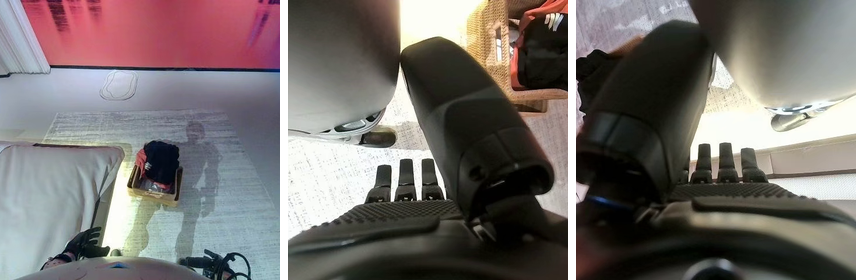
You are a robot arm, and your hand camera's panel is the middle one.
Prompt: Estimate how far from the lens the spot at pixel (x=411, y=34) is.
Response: 759mm

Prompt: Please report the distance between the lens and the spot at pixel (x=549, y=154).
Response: 1042mm

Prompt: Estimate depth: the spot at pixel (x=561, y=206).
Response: 1116mm

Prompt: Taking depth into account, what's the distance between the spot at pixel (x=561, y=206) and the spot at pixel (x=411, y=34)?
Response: 1272mm

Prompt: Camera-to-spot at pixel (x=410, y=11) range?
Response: 747mm

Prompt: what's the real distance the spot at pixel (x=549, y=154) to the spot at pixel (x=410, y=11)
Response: 1025mm

